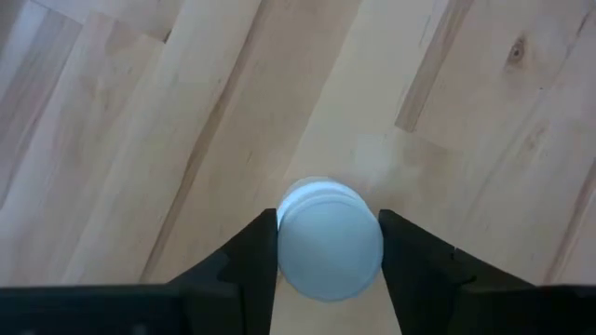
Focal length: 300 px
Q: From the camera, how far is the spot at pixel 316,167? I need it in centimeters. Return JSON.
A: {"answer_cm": 16.8}
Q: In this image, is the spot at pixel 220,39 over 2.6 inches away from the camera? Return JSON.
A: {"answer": true}
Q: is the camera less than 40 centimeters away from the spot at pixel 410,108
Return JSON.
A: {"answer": true}
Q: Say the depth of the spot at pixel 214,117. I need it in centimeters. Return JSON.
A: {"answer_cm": 16.6}
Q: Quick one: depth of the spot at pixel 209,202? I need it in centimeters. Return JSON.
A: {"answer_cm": 16.7}
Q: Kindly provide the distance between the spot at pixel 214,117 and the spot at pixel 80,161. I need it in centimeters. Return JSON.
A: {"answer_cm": 7.8}
